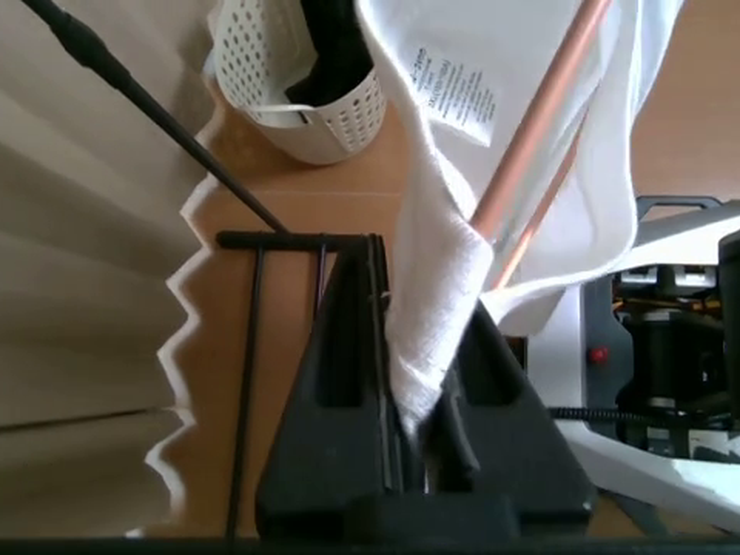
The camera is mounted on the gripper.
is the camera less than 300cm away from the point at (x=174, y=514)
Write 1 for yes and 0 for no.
1

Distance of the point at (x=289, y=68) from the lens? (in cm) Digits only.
130.0

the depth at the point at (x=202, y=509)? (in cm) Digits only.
117.9

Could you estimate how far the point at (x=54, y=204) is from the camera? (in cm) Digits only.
81.3

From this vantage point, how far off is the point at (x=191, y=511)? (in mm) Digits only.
1183

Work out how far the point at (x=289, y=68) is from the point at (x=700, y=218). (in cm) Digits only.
99.8

